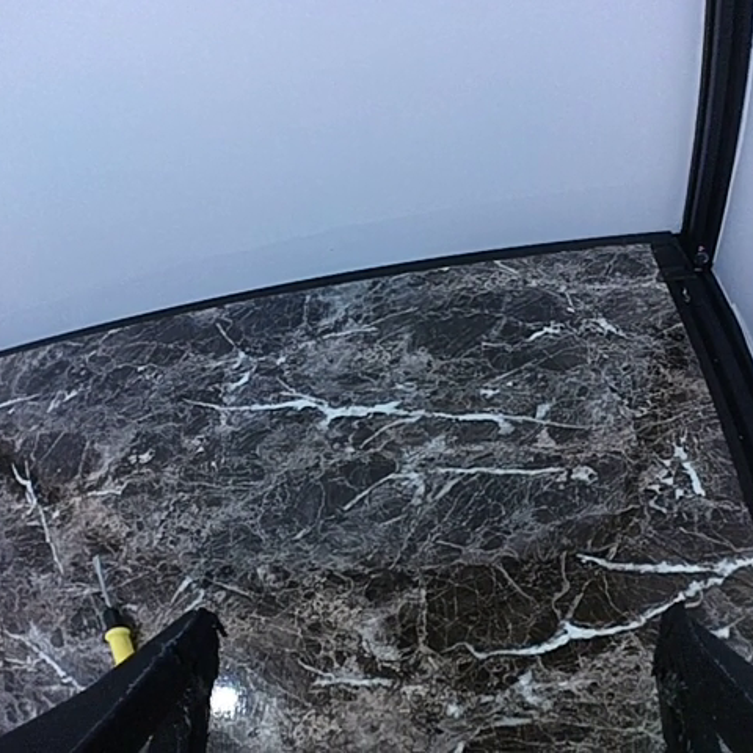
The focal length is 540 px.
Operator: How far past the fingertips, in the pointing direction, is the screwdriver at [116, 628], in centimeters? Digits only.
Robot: 13.3
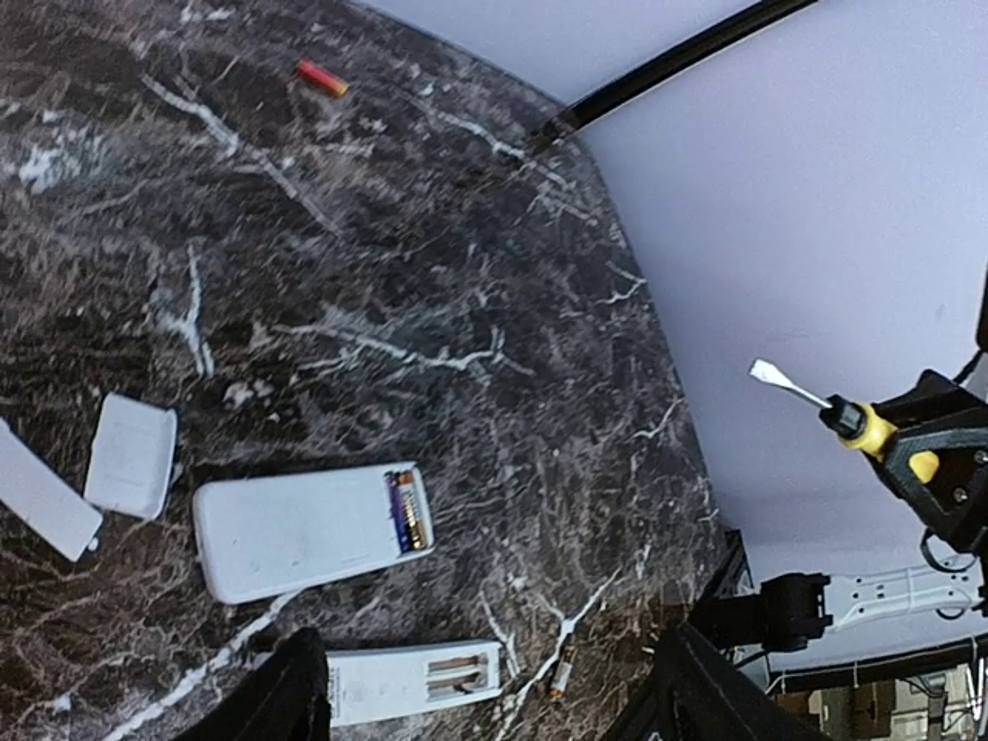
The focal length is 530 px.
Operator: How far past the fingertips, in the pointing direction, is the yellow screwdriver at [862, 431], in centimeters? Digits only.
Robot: 9.3
